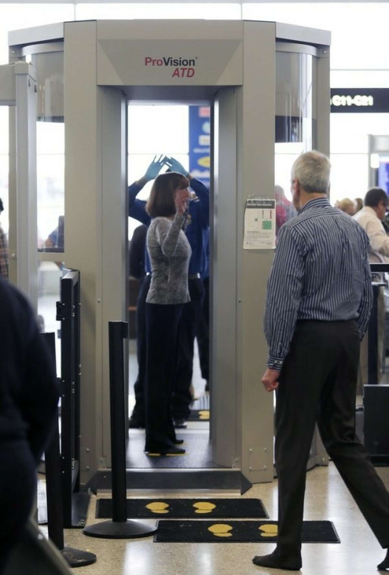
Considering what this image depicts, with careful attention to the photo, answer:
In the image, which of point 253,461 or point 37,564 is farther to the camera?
point 253,461

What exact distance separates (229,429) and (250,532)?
71.0 inches

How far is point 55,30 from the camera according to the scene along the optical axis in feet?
33.3

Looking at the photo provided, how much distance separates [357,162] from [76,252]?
49.3 ft

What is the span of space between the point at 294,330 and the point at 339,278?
279 millimetres

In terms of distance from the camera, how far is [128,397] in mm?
11078

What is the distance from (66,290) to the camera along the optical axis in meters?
8.67

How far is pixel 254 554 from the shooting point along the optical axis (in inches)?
317

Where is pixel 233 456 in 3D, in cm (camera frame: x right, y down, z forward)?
(21, 90, 1035)

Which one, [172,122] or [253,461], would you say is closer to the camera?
[253,461]

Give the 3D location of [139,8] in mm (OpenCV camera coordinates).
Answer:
(-578, -2936, 20422)

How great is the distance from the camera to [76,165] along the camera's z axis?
10.00 meters

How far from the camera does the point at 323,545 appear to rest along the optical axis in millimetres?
8242

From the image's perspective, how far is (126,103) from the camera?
35.3 feet

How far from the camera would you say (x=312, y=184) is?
7664 mm

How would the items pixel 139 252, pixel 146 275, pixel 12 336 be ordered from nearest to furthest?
1. pixel 12 336
2. pixel 146 275
3. pixel 139 252

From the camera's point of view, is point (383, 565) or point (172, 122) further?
point (172, 122)

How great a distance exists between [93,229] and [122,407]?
185cm

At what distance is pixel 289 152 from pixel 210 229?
2.45 feet

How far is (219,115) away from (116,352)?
7.77 ft

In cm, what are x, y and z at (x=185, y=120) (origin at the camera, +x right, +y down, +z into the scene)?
(-7, -124, 1437)

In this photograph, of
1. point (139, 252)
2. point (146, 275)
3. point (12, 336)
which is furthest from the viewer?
point (139, 252)

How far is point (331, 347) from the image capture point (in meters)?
7.38
